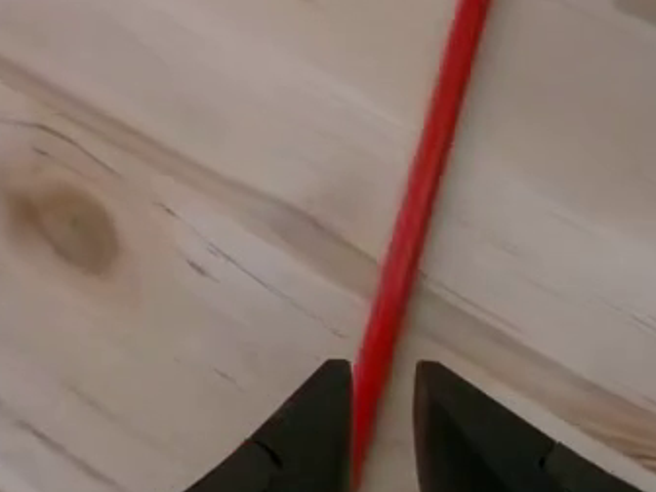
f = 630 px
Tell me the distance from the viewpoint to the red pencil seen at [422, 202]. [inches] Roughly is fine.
approximately 6 inches

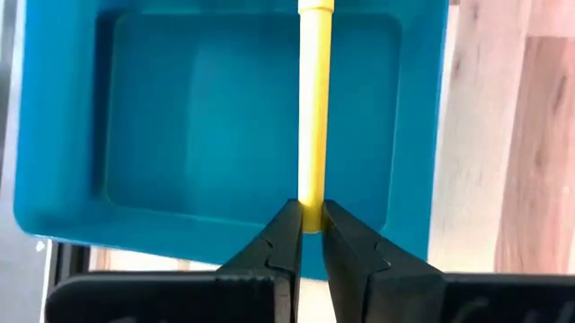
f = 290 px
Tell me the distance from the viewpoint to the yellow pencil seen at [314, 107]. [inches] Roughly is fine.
approximately 4 inches

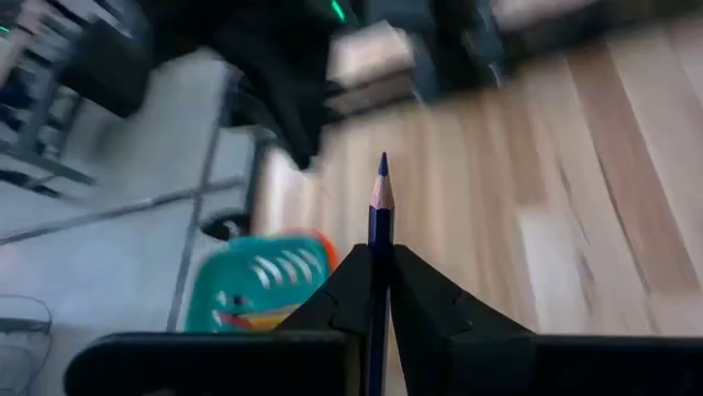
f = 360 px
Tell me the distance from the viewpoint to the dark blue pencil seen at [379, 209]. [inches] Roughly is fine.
approximately 4 inches

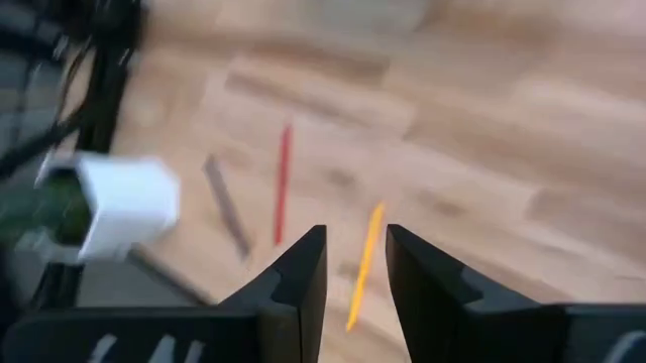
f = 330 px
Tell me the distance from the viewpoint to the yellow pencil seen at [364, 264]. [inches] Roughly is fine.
approximately 16 inches

